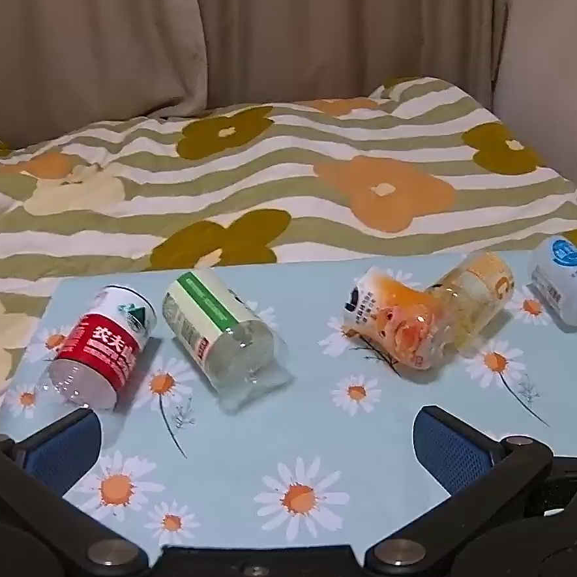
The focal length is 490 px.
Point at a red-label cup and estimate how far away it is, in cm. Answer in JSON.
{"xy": [101, 349], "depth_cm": 36.1}
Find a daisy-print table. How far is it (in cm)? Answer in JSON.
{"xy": [319, 437], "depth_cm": 35.1}
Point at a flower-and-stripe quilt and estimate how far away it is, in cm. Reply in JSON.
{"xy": [202, 176], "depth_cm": 107.6}
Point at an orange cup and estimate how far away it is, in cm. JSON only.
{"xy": [398, 329], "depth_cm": 36.3}
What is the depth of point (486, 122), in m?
1.112
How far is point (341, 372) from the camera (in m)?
0.394
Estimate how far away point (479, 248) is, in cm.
75.2
